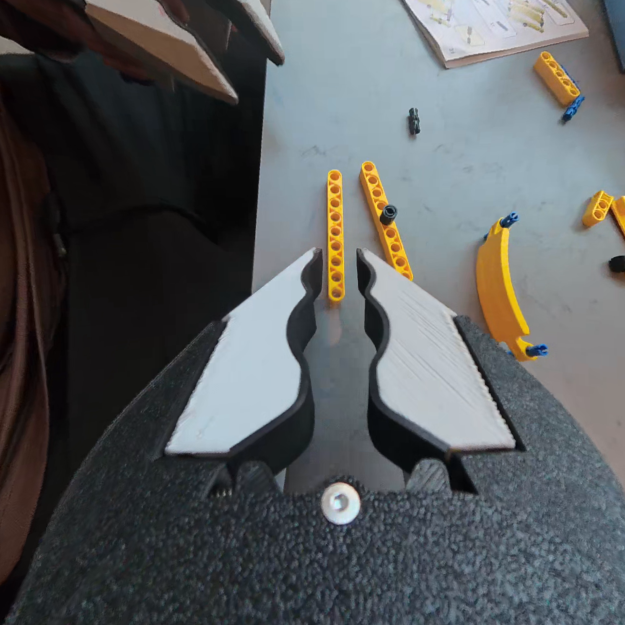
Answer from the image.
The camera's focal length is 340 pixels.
- Camera-to-short yellow beam @ (555, 79) range in centimetres?
- 19.6 centimetres
- Given the long yellow holed beam @ (335, 233) and the surface at (572, 468), return the one farther from the camera.
- the long yellow holed beam @ (335, 233)
- Are the camera and the surface at (178, 254) separated by more than 40 centimetres? Return a boolean.
- false
- What is the depth value of the loose black pin @ (414, 120) in centimetres?
- 18.7 centimetres
- From where this photo was taken, how far away is the grey table @ (612, 380) in centimetres?
- 15.9 centimetres
